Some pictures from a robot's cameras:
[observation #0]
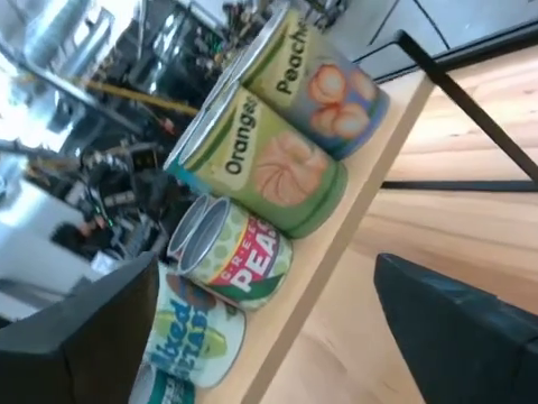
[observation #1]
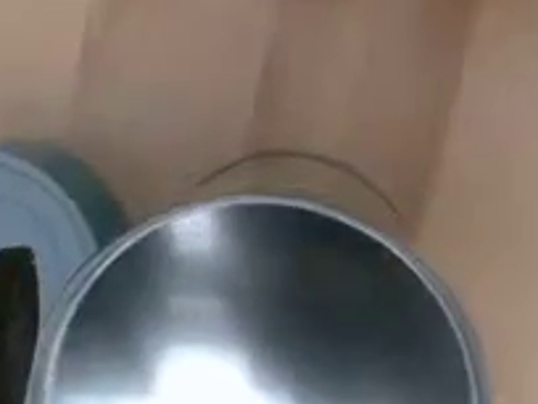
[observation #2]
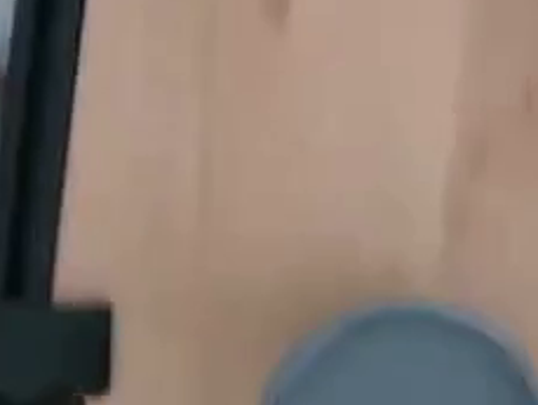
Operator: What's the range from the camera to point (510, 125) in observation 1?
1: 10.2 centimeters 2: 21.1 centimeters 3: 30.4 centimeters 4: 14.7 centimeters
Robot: 2
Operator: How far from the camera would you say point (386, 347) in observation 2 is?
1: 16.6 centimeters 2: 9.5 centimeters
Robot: 1
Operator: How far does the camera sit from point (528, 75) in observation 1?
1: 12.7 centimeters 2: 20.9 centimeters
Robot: 2
